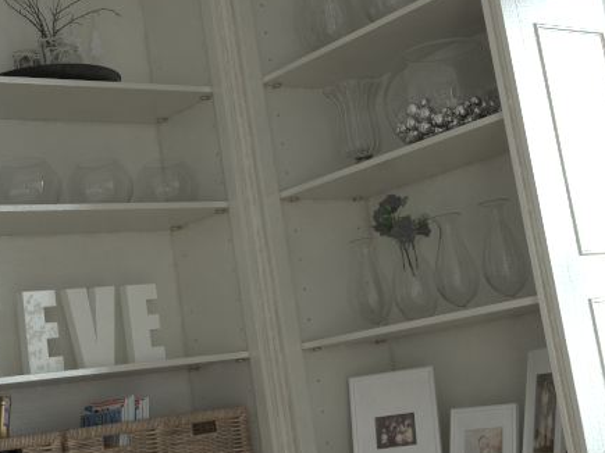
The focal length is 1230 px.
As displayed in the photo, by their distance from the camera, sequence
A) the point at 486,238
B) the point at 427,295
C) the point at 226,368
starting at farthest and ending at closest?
the point at 226,368
the point at 427,295
the point at 486,238

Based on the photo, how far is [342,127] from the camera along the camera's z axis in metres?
3.29

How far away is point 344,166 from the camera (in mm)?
3549

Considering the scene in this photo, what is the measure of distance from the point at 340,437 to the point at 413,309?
424 millimetres

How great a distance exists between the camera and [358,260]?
3.35 meters

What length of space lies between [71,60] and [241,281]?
74 cm

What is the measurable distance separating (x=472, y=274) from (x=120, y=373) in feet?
3.02

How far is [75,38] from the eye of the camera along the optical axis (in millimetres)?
3557

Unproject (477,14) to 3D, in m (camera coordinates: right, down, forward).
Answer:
(0.43, -0.53, 3.05)

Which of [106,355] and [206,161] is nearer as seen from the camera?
[106,355]

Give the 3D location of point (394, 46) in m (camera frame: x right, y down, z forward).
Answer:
(0.24, -0.47, 3.23)

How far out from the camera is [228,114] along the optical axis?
336 centimetres

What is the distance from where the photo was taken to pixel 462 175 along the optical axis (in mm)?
3279

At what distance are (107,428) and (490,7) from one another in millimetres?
1348

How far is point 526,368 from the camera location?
10.3 feet

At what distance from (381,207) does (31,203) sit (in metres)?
0.90

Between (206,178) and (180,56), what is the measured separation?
383 millimetres

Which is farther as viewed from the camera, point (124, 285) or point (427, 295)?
point (124, 285)

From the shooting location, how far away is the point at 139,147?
11.9ft

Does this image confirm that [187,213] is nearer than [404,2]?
No

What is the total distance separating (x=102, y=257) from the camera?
3.47m

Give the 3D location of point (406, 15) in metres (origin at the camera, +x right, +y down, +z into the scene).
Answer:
(0.25, -0.51, 2.97)

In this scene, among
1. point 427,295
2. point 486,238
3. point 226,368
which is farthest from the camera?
point 226,368
